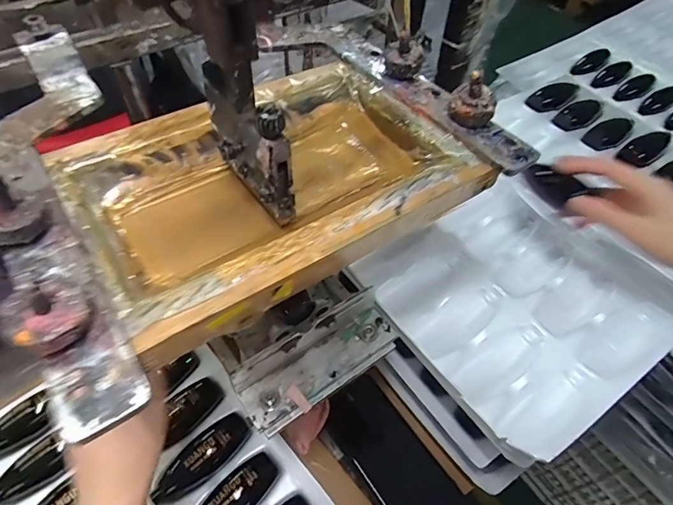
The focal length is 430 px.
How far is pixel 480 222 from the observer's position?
19.59 inches

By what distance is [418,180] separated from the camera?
26.7cm

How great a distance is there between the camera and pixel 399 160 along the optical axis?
31.2 cm

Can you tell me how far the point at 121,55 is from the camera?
32.4 centimetres

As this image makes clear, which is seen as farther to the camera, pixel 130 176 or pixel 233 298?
pixel 130 176

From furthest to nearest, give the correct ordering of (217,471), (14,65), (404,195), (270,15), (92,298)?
(217,471) > (270,15) > (14,65) > (404,195) > (92,298)

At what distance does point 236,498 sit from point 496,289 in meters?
0.342

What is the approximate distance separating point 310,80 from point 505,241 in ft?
0.919

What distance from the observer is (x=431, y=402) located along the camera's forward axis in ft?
1.428

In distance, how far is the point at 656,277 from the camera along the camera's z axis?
1.518 feet

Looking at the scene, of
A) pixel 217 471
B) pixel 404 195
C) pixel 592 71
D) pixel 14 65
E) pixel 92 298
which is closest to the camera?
pixel 92 298

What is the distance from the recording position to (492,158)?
0.911 feet

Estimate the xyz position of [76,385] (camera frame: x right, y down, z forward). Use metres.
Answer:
(-0.105, 0.054, 0.174)

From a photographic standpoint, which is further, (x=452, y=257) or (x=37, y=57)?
(x=452, y=257)

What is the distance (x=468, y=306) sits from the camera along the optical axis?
1.403 feet

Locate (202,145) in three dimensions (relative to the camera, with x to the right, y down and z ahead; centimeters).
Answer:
(-9.1, -7.3, 29.4)

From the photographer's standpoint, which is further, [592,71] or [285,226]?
[592,71]

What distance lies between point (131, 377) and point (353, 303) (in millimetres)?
209

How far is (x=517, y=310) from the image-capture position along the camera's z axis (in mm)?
418

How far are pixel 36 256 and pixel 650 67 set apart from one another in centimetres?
110.1

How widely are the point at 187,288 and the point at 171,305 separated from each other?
0.011 m

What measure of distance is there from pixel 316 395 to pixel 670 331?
33.9 cm

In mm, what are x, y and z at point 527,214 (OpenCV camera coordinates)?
(221, -44, 500)
